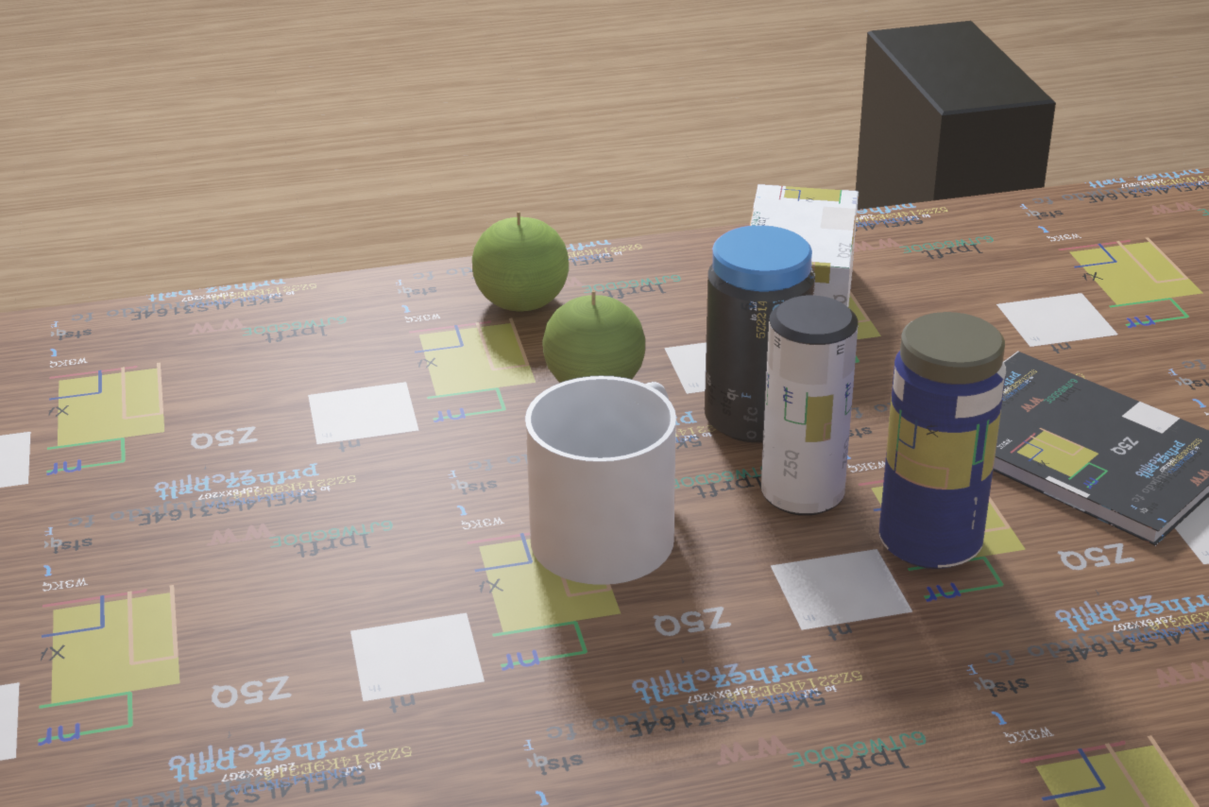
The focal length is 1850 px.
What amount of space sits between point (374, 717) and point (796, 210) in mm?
537

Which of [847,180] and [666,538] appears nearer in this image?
[666,538]

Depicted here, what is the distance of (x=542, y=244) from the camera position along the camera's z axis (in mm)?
1337

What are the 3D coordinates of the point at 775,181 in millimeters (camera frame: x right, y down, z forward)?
(291, -376, 3147)

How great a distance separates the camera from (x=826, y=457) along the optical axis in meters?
1.137

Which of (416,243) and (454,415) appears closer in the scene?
(454,415)

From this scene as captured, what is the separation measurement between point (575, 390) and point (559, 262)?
0.235m

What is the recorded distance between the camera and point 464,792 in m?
0.969

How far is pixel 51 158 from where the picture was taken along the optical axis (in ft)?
10.648

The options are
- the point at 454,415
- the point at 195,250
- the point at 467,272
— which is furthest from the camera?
the point at 195,250

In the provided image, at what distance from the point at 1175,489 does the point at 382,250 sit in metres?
1.955

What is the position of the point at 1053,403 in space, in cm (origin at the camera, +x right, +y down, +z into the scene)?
(30.2, 0.0, 124.4)

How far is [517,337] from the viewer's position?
1.343 meters

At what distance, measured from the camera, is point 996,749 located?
99.2 cm

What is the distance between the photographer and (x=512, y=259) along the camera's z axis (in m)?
1.330

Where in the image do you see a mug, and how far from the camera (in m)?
(602,497), 1.073 m

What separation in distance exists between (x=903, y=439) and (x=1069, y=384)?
0.240 metres

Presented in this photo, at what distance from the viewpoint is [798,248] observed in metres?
1.179
